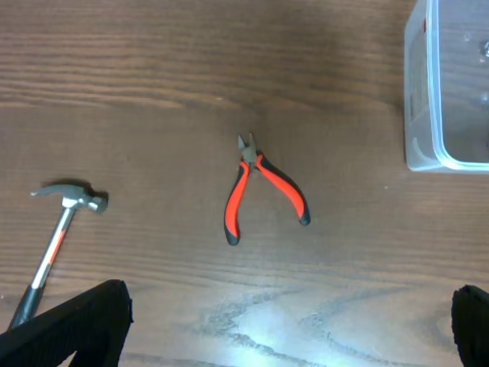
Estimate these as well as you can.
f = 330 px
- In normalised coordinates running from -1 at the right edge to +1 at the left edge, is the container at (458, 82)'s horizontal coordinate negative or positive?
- Negative
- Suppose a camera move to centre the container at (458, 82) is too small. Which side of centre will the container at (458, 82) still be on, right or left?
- Right
